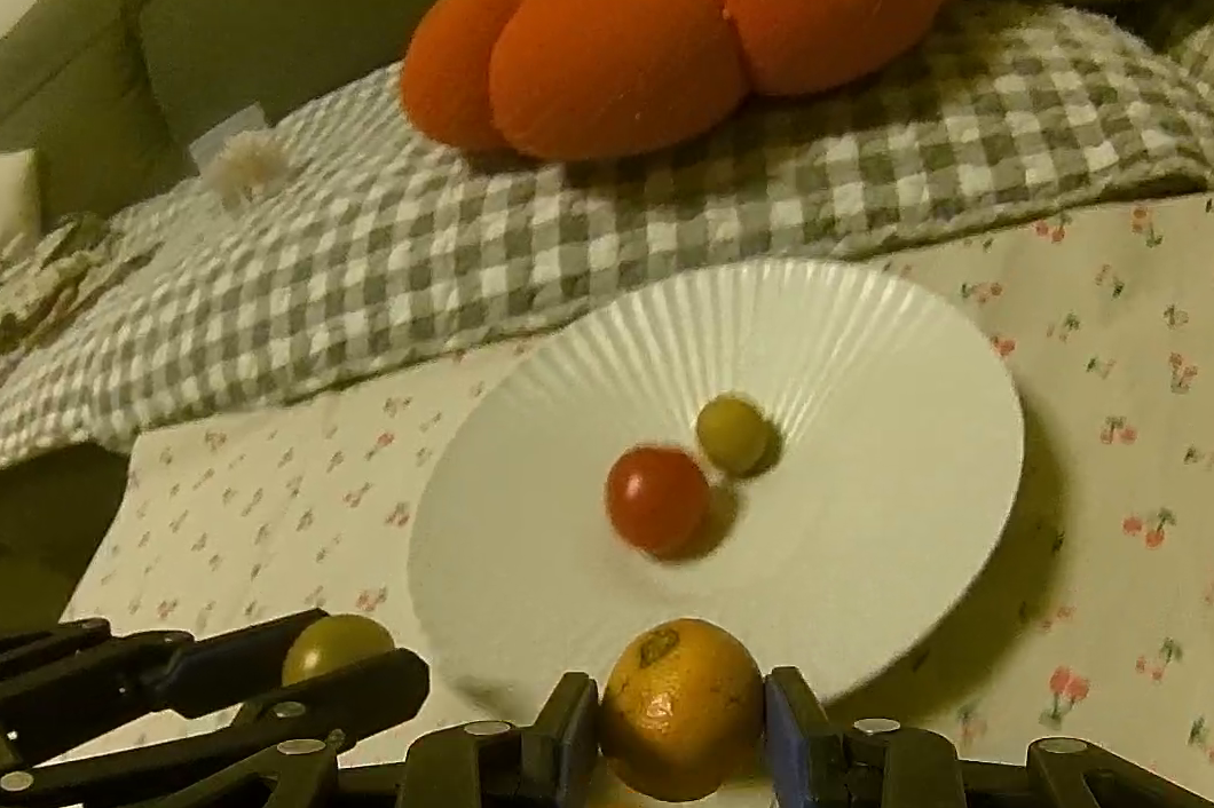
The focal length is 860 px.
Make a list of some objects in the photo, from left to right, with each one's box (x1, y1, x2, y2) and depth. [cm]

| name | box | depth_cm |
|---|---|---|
| white plate | [409, 260, 1023, 721] | 27.4 |
| red cherry tomato | [606, 445, 710, 556] | 28.6 |

